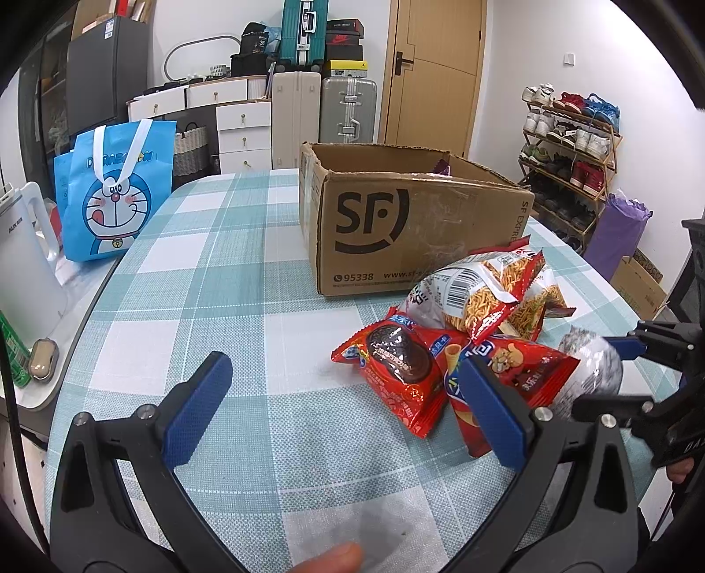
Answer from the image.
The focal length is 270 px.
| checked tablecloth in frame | True |
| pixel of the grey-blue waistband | Not visible |
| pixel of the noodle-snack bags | (x=485, y=291) |
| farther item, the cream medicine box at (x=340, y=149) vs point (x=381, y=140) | Not in frame |
